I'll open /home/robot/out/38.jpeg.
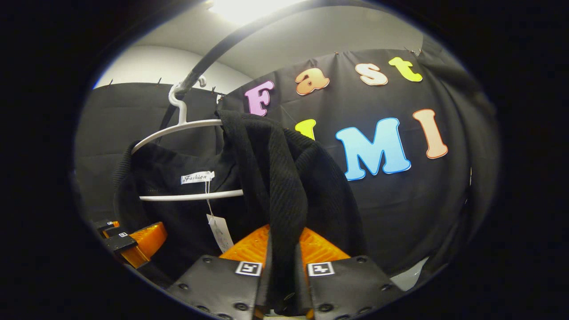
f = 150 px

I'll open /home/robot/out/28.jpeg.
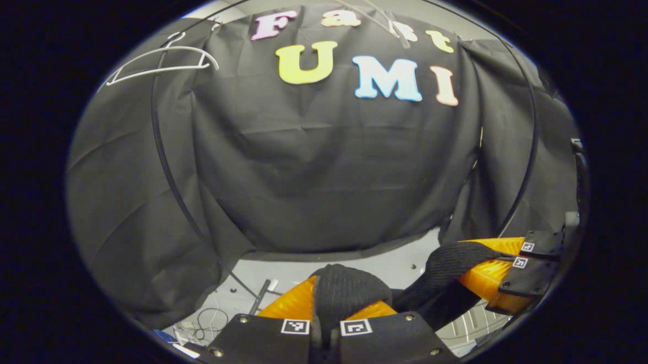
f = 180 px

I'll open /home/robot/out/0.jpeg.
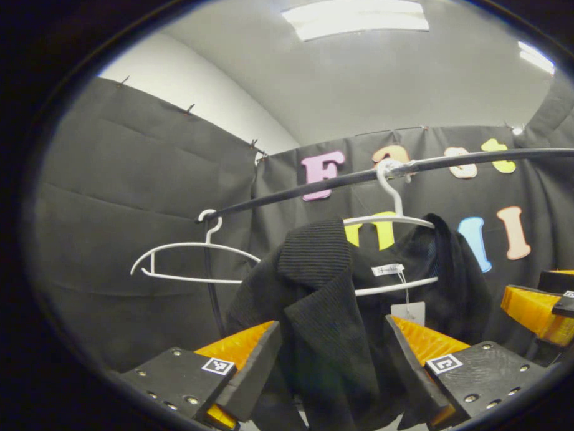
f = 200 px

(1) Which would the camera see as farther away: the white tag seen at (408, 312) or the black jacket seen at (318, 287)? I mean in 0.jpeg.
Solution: the white tag
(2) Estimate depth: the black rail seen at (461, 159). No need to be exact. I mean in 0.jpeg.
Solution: 191 mm
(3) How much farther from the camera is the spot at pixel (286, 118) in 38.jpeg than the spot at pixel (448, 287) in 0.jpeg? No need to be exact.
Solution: 635 mm
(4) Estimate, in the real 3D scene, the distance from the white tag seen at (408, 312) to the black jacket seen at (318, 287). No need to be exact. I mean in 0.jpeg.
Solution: 164 mm
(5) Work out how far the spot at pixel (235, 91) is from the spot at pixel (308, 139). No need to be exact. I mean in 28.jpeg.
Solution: 476 mm
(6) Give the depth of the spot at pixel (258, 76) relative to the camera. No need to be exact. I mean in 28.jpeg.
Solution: 663 mm
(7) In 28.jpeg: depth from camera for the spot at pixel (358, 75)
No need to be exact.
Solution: 654 mm
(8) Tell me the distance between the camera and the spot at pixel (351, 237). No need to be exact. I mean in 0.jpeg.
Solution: 909 mm
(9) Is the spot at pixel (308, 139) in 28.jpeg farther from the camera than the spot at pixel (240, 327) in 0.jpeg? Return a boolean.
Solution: true
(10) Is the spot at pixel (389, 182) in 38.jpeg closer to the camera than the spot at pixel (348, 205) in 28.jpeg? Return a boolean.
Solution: true
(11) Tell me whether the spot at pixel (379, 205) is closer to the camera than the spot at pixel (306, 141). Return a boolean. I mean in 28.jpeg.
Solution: false
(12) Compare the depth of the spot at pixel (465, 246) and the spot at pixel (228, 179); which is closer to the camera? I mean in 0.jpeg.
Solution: the spot at pixel (465, 246)
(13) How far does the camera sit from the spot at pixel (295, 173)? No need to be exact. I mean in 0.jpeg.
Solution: 1269 mm
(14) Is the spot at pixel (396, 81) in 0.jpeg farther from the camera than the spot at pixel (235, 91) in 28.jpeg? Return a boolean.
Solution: true
